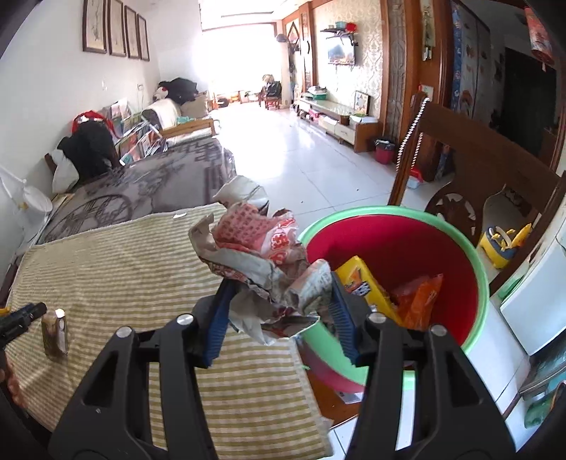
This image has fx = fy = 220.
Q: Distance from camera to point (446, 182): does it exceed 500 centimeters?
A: no
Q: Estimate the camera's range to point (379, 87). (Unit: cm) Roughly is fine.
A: 207 centimeters, roughly.
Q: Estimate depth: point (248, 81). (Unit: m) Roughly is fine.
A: I'd estimate 4.27 meters.
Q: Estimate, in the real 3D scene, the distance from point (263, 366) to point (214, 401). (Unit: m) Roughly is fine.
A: I'd say 0.06 meters.
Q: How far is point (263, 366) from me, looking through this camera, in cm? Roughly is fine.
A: Roughly 18 centimeters.
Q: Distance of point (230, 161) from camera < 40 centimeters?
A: no
